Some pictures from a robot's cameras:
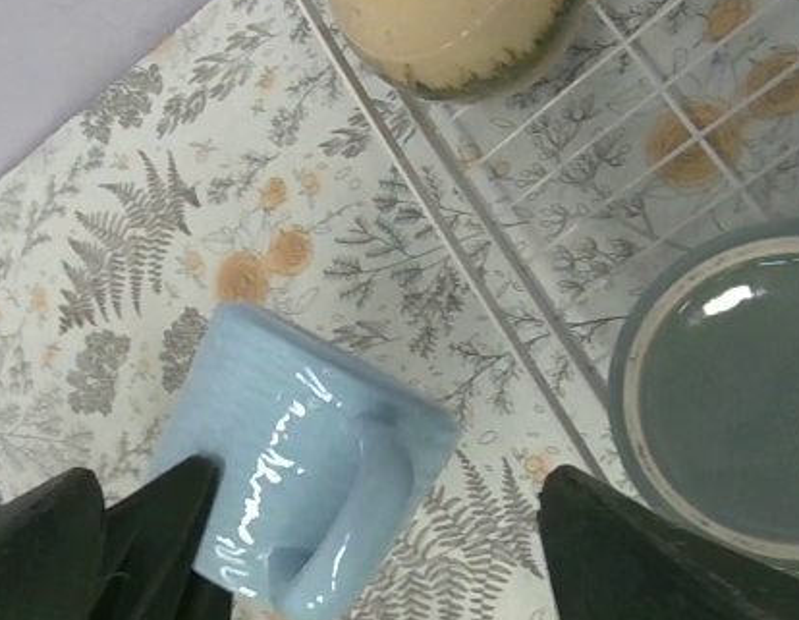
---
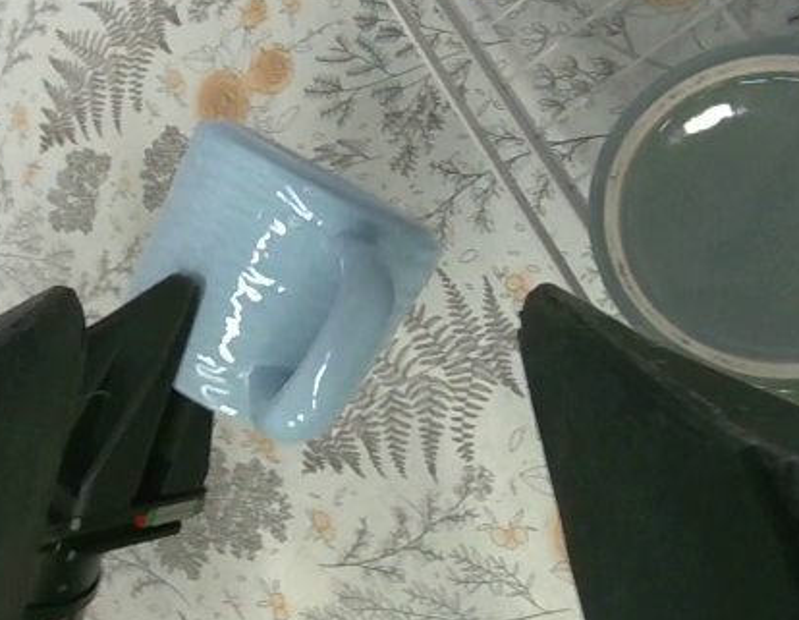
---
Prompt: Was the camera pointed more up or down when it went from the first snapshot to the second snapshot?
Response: down

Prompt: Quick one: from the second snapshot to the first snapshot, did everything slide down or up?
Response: down

